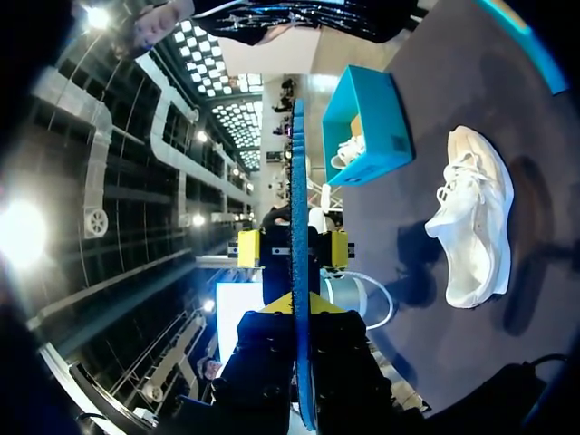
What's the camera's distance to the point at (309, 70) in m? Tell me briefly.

Roughly 4.52 m.

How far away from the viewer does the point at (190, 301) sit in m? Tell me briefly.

I'd say 5.79 m.

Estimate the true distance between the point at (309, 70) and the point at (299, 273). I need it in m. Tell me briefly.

Somewhere around 6.50 m.

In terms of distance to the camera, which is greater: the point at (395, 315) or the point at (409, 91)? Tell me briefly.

the point at (395, 315)

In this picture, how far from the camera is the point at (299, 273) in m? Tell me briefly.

0.08 m or so.

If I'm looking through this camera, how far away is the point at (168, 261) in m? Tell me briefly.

4.97 m from the camera.

